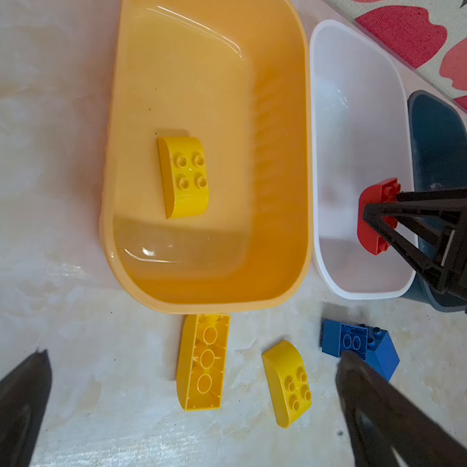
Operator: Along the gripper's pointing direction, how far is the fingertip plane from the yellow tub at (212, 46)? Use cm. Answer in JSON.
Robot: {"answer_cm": 25.4}
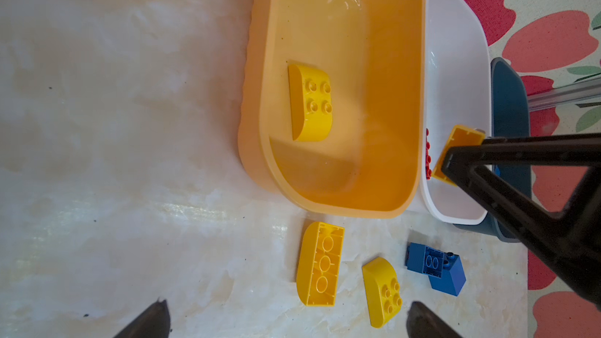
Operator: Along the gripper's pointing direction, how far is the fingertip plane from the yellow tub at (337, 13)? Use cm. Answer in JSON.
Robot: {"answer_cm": 24.4}
